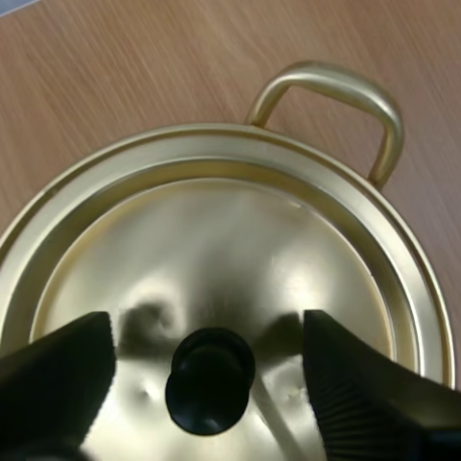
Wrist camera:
The object referred to as the black knob at (211, 379) is roughly three centimetres long.
Looking at the lid at (222, 240) and the black knob at (211, 379), the one further back is the lid.
